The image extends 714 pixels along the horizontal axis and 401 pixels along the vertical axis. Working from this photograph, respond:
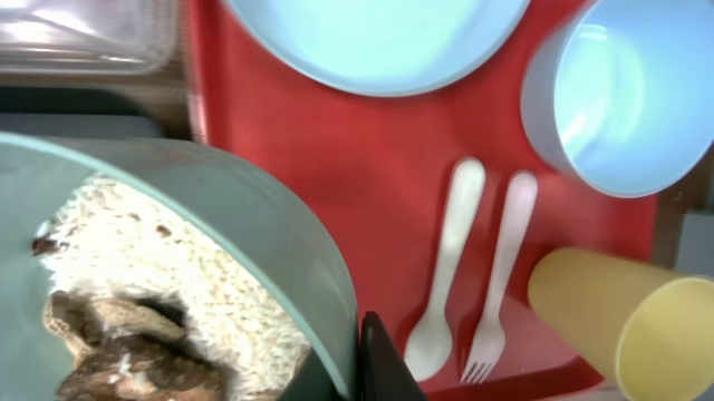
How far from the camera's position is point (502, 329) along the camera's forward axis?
0.873ft

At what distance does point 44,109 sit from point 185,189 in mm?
181

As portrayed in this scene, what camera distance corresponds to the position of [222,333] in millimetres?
109

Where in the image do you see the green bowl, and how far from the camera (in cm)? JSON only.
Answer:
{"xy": [257, 223], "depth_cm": 7.2}

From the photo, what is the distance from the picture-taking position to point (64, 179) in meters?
0.10

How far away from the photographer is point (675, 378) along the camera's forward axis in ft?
0.68

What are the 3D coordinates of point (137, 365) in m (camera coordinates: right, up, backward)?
(-0.063, -0.047, -0.102)

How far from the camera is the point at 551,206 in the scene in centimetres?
25.8

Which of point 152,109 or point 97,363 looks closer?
point 97,363

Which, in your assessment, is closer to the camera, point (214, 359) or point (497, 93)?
point (214, 359)

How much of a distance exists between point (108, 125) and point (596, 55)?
0.30 metres

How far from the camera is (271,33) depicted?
0.618 feet

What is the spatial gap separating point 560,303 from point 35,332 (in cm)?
25.7

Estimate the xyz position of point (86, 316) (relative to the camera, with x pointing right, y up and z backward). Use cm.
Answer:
(-8.2, -3.5, -10.8)

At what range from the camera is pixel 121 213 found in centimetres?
10.6

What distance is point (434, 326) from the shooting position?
0.829ft

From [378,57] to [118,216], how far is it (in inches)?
6.23
